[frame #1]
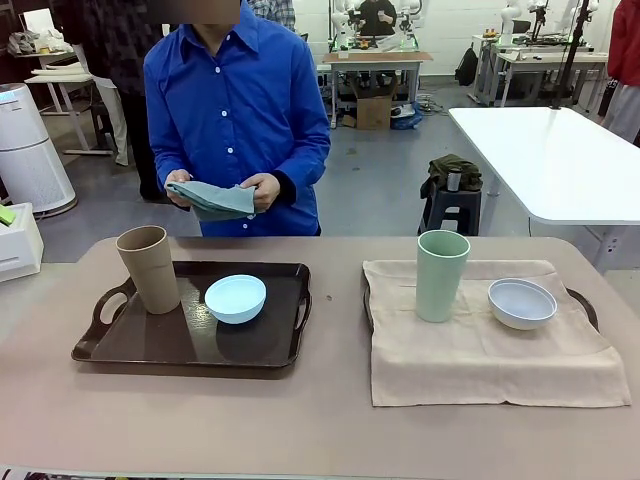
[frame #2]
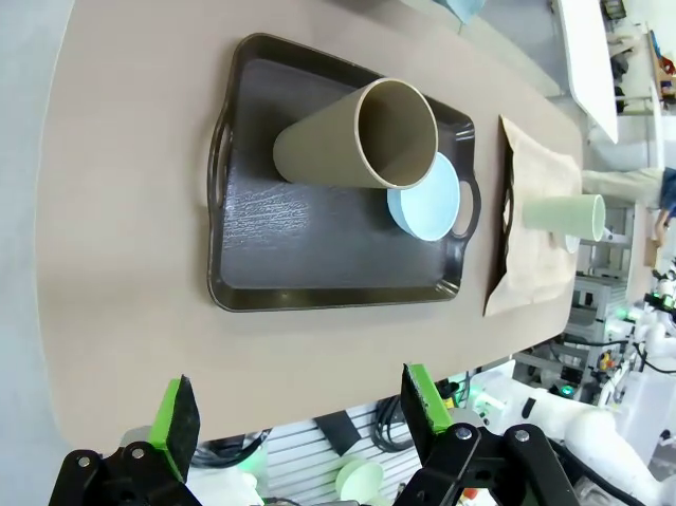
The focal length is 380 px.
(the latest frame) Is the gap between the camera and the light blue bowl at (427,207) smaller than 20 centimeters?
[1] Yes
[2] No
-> [2] No
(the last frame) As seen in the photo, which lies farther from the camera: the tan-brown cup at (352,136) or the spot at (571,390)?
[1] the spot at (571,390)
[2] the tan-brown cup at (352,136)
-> [1] the spot at (571,390)
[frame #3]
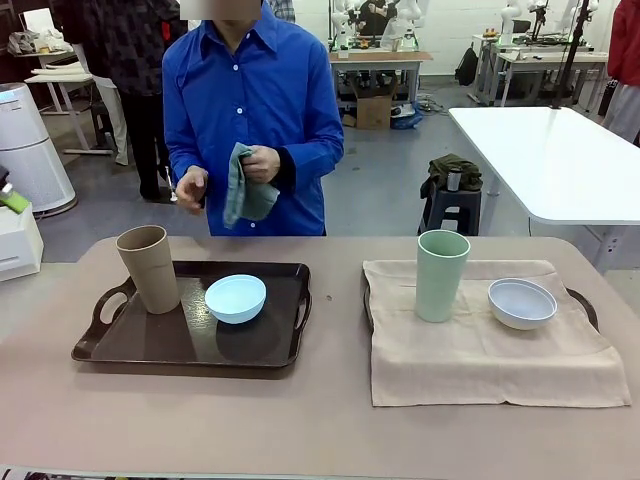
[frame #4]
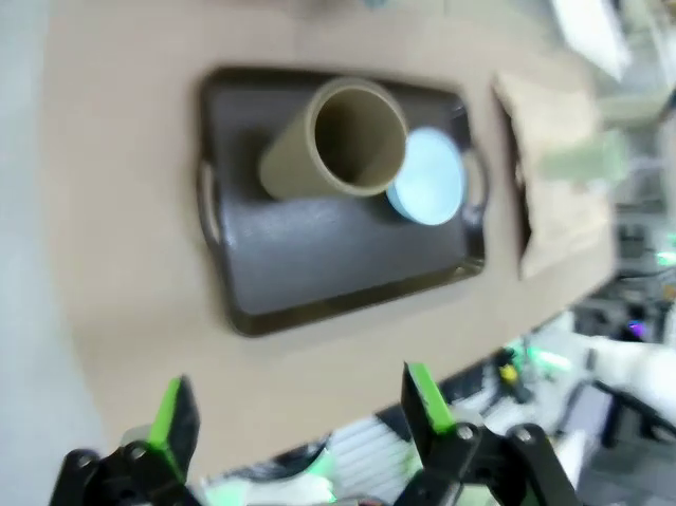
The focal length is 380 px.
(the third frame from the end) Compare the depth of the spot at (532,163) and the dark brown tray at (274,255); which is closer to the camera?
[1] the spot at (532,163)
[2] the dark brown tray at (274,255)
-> [2] the dark brown tray at (274,255)
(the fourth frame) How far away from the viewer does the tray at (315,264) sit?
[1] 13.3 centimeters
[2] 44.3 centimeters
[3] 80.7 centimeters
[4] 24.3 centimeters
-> [2] 44.3 centimeters
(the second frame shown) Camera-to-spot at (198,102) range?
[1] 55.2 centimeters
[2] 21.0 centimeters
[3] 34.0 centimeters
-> [3] 34.0 centimeters
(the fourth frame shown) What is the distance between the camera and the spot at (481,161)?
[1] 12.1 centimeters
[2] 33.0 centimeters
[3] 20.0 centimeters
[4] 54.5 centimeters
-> [4] 54.5 centimeters
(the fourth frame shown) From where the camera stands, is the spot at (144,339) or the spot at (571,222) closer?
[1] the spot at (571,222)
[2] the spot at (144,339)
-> [2] the spot at (144,339)
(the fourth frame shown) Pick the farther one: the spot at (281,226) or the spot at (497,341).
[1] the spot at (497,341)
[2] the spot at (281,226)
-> [1] the spot at (497,341)
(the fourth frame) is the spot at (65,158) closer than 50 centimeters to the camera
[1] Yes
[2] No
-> [1] Yes
